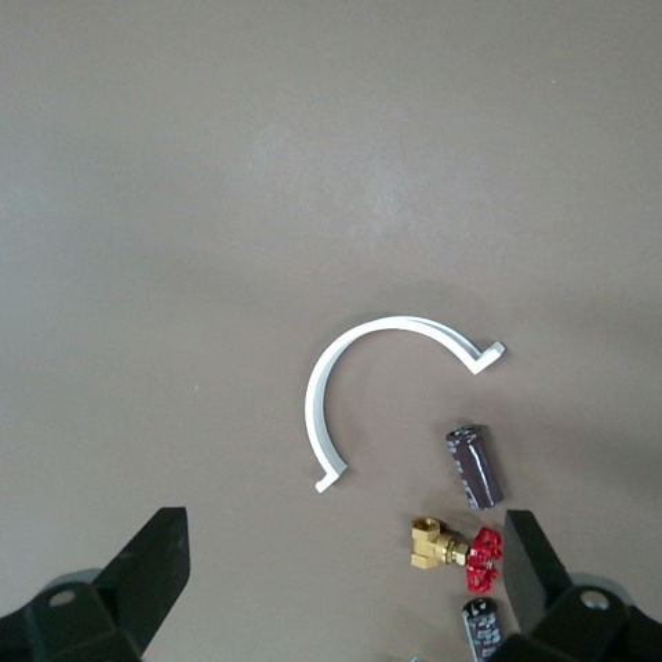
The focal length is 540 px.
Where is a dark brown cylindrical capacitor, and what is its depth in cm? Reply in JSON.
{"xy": [483, 490], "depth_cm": 41.7}
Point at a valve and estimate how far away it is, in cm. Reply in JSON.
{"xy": [437, 545], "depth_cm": 43.8}
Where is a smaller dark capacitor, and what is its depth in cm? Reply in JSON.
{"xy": [480, 613], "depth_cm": 43.9}
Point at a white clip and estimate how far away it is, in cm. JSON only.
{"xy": [477, 359], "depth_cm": 40.7}
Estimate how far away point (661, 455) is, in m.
0.401
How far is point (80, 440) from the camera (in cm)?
56.4
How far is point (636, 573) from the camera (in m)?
0.418
